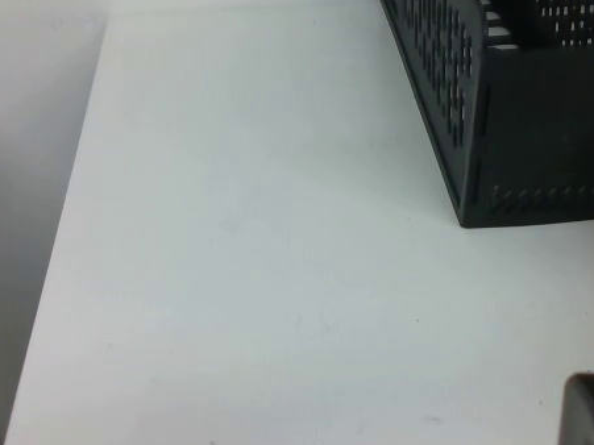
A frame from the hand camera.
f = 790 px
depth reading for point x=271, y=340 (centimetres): 33.7
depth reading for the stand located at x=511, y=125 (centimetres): 35.9
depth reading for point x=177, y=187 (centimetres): 42.2
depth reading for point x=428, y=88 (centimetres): 45.1
